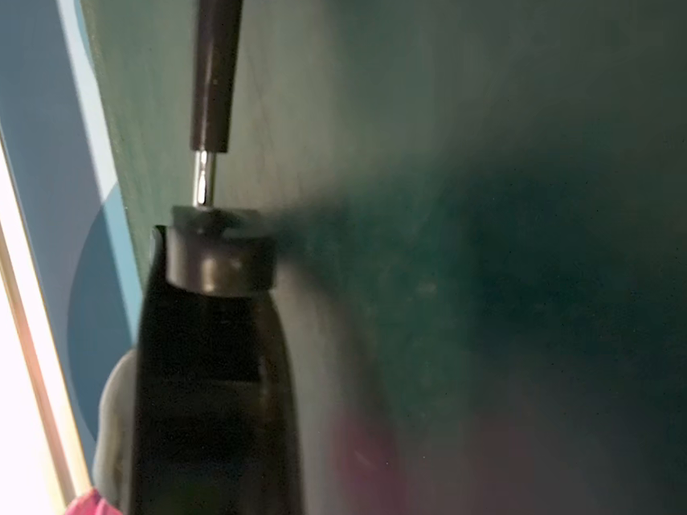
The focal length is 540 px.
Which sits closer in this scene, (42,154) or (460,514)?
(460,514)

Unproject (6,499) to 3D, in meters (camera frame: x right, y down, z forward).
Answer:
(-0.237, 0.160, 0.327)

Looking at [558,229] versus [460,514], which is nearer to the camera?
[558,229]

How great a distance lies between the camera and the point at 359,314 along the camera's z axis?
13.4 centimetres

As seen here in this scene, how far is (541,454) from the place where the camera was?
9.7cm

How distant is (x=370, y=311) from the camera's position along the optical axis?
129mm

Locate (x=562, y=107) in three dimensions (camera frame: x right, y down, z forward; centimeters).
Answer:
(2.7, -1.8, 8.3)

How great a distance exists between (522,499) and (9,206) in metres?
0.29

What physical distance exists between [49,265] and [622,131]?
0.30 meters

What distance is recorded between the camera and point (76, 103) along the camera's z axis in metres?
0.31

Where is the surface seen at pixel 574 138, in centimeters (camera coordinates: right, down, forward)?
(2.9, -1.4, 8.3)

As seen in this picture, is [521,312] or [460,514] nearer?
[521,312]

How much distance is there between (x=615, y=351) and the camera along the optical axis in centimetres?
8.3

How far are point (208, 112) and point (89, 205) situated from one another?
25.2cm

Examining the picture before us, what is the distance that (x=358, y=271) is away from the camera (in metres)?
0.13

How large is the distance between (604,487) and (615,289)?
2.9 cm

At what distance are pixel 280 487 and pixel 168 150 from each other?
178 mm

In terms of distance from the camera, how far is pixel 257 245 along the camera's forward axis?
93 mm

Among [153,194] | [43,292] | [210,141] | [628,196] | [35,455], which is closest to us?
[628,196]

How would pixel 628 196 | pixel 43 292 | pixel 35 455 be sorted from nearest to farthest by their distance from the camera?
pixel 628 196, pixel 43 292, pixel 35 455

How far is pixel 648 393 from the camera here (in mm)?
81

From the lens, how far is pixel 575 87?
0.08 m
